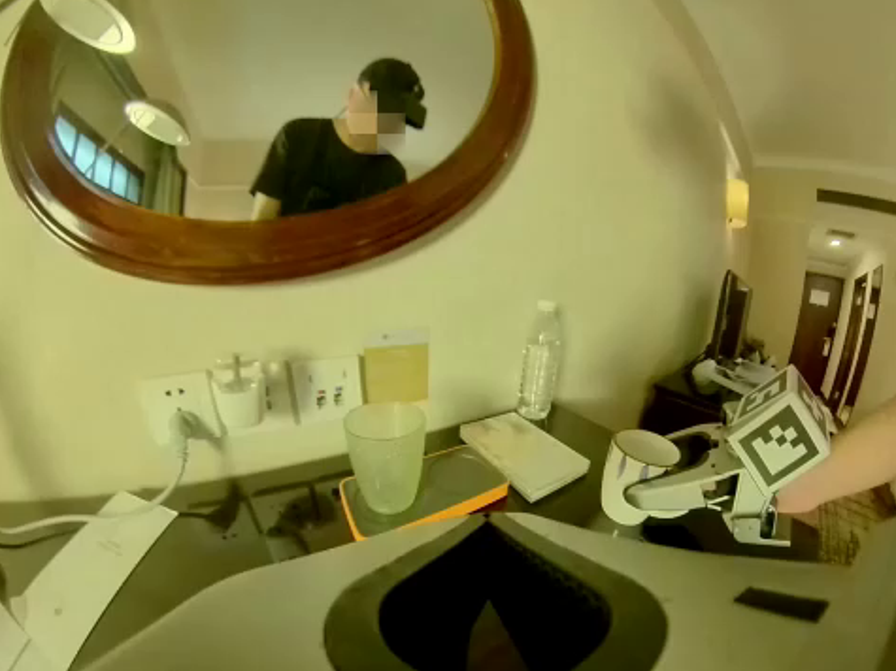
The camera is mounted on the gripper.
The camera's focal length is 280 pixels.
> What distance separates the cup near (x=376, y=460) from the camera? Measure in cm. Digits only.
23.7
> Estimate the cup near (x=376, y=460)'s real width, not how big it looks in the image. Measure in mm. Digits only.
64
